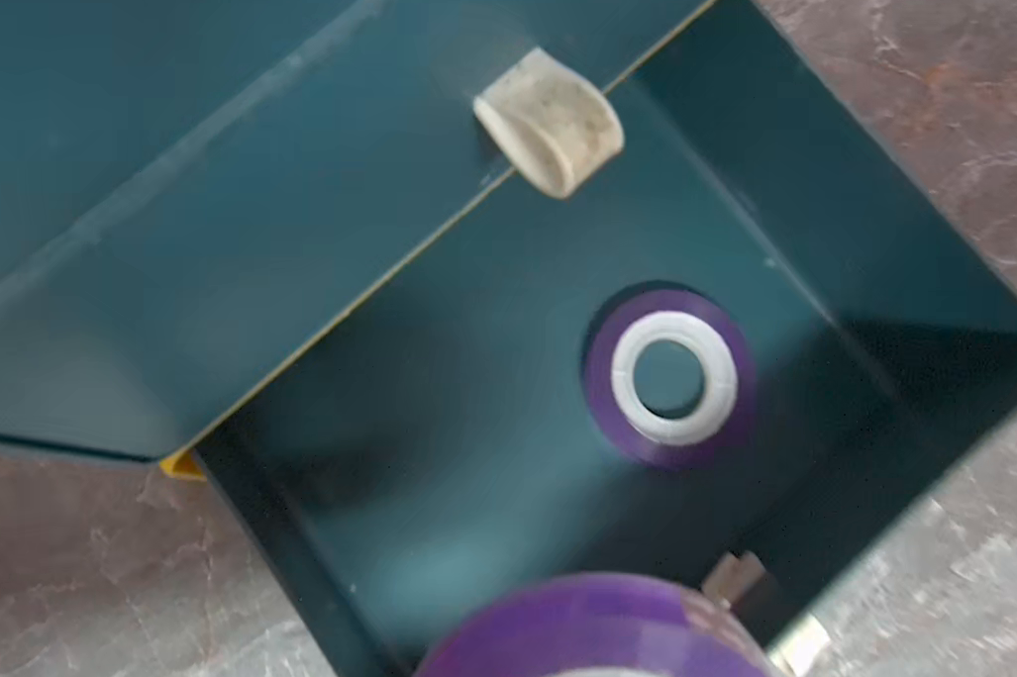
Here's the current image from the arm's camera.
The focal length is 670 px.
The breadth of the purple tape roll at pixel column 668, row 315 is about 56 mm.
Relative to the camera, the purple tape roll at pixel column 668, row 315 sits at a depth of 218 mm.
